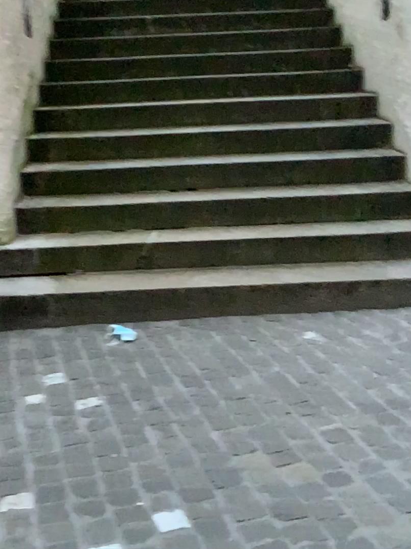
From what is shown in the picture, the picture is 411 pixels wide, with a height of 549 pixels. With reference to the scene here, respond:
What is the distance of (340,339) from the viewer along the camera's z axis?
372 centimetres

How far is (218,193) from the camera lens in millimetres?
4803

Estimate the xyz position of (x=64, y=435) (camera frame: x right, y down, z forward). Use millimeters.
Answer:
(-506, 575, 2940)

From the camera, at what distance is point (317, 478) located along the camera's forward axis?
2.61m

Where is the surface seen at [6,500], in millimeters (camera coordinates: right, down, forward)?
(-615, 698, 2548)

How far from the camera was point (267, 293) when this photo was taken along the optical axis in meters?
4.16

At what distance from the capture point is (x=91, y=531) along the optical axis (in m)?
2.38

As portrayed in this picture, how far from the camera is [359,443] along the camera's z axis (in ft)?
9.19

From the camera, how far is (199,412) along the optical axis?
3.08 metres

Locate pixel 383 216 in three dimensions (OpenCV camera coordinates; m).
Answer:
(1.02, -0.33, 4.67)

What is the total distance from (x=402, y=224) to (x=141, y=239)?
4.80 feet

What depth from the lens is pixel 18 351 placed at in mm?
3734

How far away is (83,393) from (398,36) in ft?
9.87

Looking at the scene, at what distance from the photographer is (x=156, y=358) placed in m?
3.58
